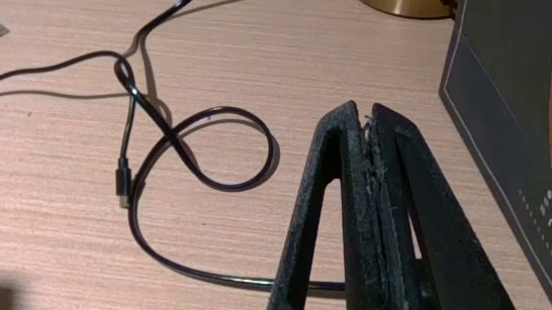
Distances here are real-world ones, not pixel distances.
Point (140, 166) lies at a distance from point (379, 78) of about 18 centimeters.
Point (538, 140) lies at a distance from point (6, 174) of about 30 centimeters.
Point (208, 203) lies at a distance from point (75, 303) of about 9 centimeters.
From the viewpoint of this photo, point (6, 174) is 40 centimeters away.
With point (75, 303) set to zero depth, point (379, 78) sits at 12 centimeters.
